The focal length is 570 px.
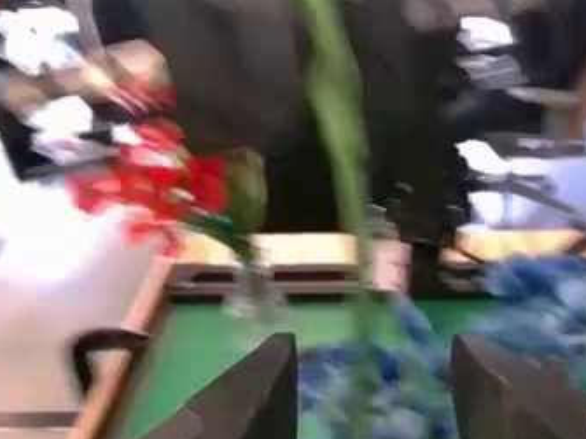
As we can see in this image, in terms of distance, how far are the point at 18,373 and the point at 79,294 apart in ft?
1.50

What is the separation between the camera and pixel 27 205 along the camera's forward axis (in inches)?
121.81

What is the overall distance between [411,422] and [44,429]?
1.77m

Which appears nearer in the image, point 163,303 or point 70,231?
point 163,303

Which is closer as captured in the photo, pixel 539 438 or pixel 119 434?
pixel 539 438

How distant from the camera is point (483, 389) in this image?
8.4 cm

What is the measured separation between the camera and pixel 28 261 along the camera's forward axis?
2586 millimetres

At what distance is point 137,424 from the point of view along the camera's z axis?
62.5 centimetres

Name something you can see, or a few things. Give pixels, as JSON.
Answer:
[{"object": "stem", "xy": [343, 151]}]

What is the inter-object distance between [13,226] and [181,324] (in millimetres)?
2443

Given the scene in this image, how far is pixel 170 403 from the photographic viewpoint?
2.128 feet

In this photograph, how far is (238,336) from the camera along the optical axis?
0.69m

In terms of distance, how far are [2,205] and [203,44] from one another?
10.815ft

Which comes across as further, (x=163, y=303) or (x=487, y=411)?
(x=163, y=303)

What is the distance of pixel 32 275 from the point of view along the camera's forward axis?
248.1 cm

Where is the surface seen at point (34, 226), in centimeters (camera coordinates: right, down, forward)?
(-127.8, 3.9, 287.0)

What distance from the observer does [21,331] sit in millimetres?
2138

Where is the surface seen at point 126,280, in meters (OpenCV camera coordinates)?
(-0.697, 0.261, 2.410)
